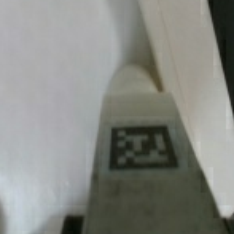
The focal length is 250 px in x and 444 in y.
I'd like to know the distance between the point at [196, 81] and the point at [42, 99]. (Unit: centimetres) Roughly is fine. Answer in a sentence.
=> As the crow flies, the point at [196, 81] to the point at [42, 99] is 8 centimetres.
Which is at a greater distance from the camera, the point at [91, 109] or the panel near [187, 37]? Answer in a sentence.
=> Of the point at [91, 109] and the panel near [187, 37], the camera is farther from the point at [91, 109].
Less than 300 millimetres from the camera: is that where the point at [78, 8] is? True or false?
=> true
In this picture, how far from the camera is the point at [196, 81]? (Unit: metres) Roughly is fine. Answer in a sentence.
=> The z-distance from the camera to the point at [196, 81] is 0.12 metres.
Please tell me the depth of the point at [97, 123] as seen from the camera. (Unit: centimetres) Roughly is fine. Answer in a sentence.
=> The distance between the lens and the point at [97, 123] is 15 centimetres.
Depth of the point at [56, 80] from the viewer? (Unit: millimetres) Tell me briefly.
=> The point at [56, 80] sits 142 millimetres from the camera.
